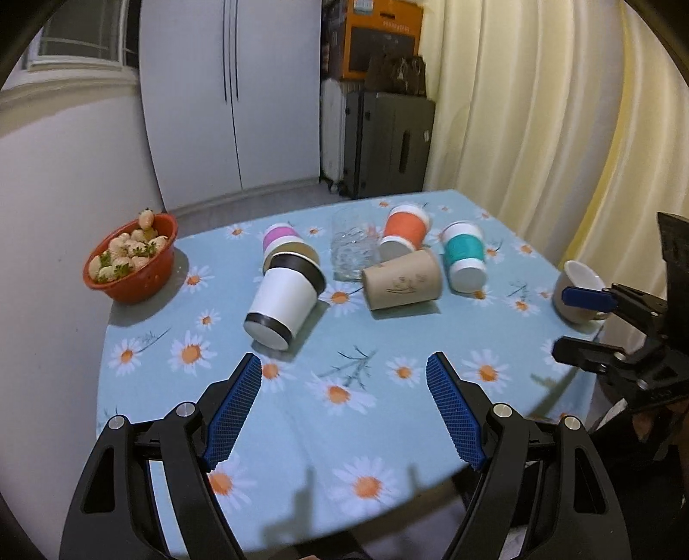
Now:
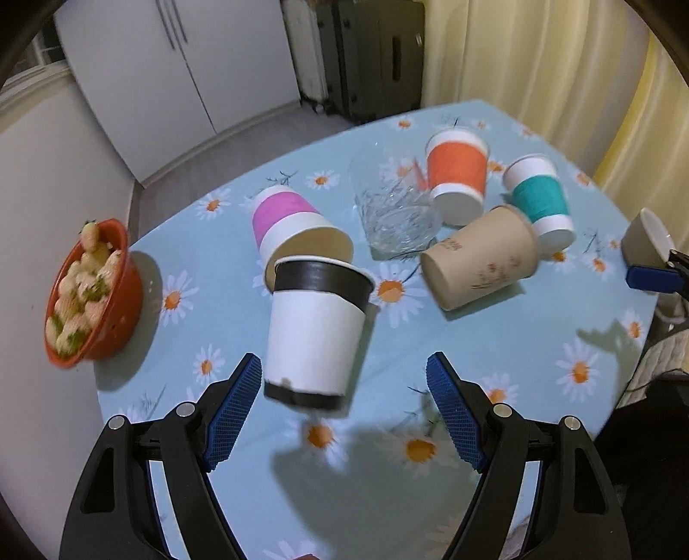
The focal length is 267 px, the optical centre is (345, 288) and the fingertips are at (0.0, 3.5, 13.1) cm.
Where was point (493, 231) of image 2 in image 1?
[410, 260]
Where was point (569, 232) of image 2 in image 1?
[478, 270]
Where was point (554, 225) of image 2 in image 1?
[466, 264]
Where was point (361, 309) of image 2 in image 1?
[315, 290]
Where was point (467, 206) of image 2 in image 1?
[403, 252]
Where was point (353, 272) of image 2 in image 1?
[315, 267]
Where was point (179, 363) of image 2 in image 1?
[186, 316]
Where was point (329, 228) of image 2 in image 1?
[307, 245]
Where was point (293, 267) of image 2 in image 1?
[281, 257]
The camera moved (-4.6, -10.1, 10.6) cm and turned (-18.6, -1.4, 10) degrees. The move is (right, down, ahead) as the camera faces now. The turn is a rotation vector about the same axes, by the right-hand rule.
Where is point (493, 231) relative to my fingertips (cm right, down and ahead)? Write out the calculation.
Match in image 1: (410, 260)
Lens distortion: too large to triangulate
Depth by eye ≈ 17.7 cm
Right of the camera ≈ 11.2 cm
Down from the camera ≈ -4.3 cm
From the fingertips = (right, down, depth) − fingertips = (11.2, -4.3, 17.7) − (0.0, 3.5, 13.1) = (11.2, -7.8, 4.6) cm
Between the fingers? no
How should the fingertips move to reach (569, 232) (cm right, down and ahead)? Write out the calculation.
Match in image 1: (478, 270)
Lens distortion: too large to triangulate
Depth by eye ≈ 18.5 cm
Right of the camera ≈ 21.5 cm
Down from the camera ≈ -5.4 cm
From the fingertips = (right, down, depth) − fingertips = (21.5, -5.4, 18.5) − (0.0, 3.5, 13.1) = (21.5, -8.9, 5.4) cm
Between the fingers? no
